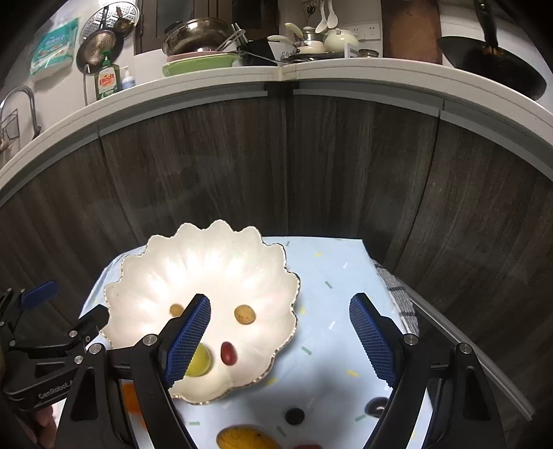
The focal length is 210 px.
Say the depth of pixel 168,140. 373 millimeters.
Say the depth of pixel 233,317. 281 millimeters.
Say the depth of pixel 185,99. 343 millimeters.
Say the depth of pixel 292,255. 381 millimeters.
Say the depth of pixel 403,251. 346 millimeters.
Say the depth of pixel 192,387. 185 millimeters.
